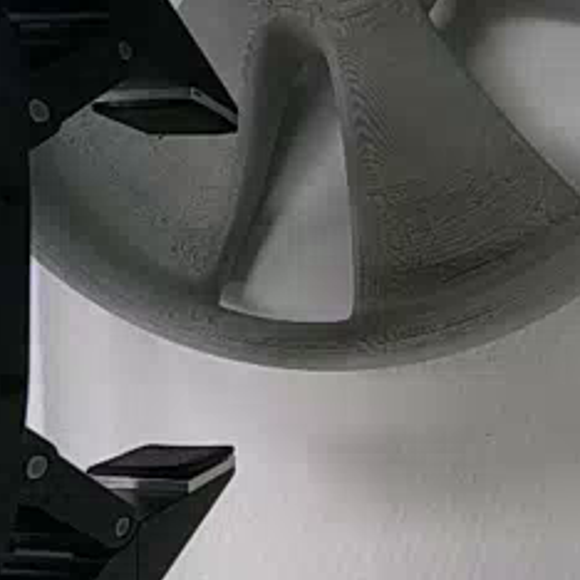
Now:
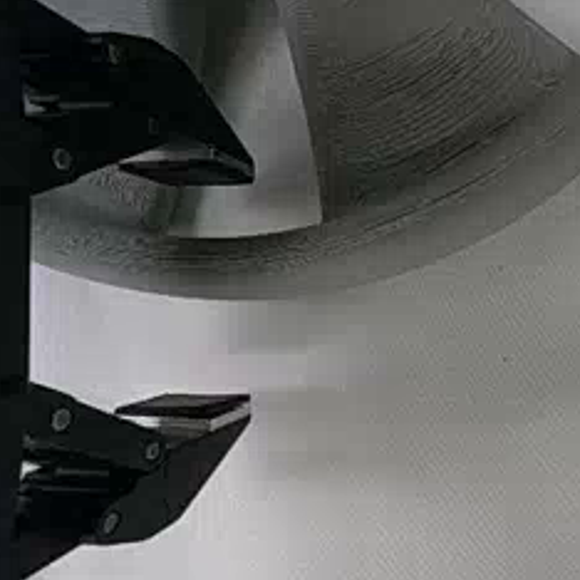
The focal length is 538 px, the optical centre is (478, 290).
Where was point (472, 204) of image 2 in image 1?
[479, 326]
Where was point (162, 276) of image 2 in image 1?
[229, 345]
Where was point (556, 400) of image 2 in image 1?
[526, 472]
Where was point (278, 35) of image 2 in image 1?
[339, 132]
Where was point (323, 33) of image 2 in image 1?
[378, 147]
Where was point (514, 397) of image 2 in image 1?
[492, 465]
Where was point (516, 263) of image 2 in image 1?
[510, 355]
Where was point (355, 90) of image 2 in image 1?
[399, 200]
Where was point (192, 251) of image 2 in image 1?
[255, 329]
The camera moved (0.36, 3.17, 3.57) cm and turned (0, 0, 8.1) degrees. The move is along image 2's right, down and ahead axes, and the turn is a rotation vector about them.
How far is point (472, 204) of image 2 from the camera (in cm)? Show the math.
Same point in image 1: (479, 326)
Lens distortion: small
Corrected for the turn = (479, 326) rotated by (0, 0, -8.1) degrees = (484, 325)
Disparity in y = 325 - 204 = 121 px
Pixels from centre = 325 - 290 = 35 px
Depth = (focal length * move down - pixels from centre * move ahead) / disparity = (538 * 3.17 - 35 * 3.57) / 121 = (1705.46 - 124.95) / 121 = 1580.51 / 121 = 13.1 cm
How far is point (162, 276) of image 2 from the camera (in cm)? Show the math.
Same point in image 1: (229, 345)
Lens distortion: small
Corrected for the turn = (229, 345) rotated by (0, 0, -8.1) degrees = (239, 380)
Disparity in y = 380 - 276 = 104 px
Pixels from centre = 380 - 290 = 90 px
Depth = (focal length * move down - pixels from centre * move ahead) / disparity = (538 * 3.17 - 90 * 3.57) / 104 = (1705.46 - 321.3) / 104 = 1384.16 / 104 = 13.3 cm
